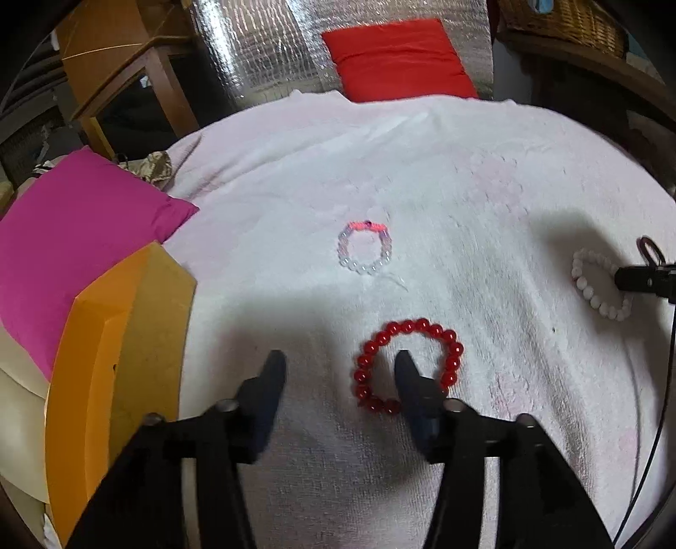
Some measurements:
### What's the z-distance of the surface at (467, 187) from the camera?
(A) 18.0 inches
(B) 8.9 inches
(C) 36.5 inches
B

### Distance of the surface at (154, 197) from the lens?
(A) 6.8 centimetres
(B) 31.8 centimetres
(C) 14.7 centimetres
B

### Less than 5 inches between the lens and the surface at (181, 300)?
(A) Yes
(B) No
B

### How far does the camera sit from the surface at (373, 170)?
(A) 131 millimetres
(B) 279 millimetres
B

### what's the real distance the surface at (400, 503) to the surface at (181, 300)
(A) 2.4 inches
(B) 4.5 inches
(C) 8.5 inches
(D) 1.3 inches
C

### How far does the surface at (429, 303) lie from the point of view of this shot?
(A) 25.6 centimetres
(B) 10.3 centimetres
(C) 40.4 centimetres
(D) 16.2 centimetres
D

